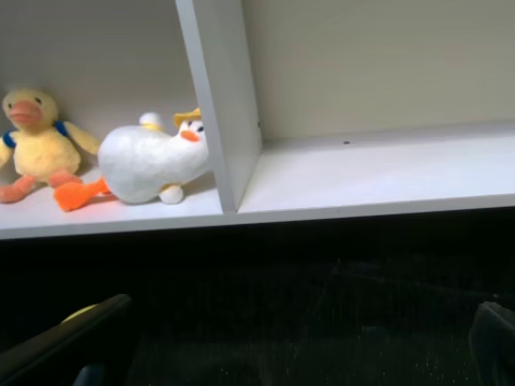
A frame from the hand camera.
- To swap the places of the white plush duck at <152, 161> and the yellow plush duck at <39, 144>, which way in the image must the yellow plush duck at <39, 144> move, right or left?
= right
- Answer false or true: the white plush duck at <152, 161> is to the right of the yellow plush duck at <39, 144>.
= true
